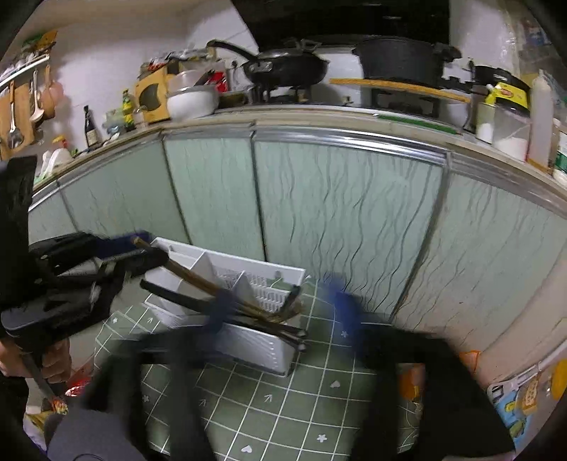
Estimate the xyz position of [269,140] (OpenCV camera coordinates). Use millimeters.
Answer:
(-29, -205, 494)

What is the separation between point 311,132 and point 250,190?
0.832 ft

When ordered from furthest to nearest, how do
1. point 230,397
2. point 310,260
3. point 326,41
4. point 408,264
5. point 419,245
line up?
point 326,41, point 310,260, point 408,264, point 419,245, point 230,397

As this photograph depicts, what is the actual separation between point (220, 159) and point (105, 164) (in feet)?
1.39

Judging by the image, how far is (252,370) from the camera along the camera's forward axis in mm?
303

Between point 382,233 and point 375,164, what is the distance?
0.528 ft

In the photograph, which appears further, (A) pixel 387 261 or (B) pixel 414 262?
(A) pixel 387 261

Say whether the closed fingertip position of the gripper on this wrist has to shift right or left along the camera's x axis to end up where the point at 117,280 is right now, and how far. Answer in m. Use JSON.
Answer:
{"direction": "left", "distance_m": 0.107}

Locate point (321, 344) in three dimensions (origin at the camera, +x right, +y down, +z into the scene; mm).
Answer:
(72, 208, 340)

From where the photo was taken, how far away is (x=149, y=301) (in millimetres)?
295

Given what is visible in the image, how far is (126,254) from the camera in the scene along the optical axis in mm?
157

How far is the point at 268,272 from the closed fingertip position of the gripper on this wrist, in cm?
14.2

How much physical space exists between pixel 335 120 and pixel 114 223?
782 millimetres

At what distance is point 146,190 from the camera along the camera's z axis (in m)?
0.72

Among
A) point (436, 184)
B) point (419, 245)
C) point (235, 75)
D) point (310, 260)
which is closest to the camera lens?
point (436, 184)

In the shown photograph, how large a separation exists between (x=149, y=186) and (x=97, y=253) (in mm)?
715

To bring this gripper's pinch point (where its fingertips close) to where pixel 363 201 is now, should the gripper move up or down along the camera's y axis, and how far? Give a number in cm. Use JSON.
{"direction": "up", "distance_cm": 9.1}

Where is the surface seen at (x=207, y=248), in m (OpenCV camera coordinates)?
(-0.330, 0.098, 0.934)

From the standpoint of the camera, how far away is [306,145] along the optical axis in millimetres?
453

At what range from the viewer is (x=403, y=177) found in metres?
0.37

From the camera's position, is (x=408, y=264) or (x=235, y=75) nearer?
(x=408, y=264)

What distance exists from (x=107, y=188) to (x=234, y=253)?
55.0 cm

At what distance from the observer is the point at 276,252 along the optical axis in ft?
2.26

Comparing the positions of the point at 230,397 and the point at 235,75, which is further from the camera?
the point at 235,75

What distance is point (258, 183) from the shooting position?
579mm

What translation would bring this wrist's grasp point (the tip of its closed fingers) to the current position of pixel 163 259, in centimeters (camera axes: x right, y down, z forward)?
(-9.0, -1.2, 1.7)

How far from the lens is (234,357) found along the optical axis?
0.30m
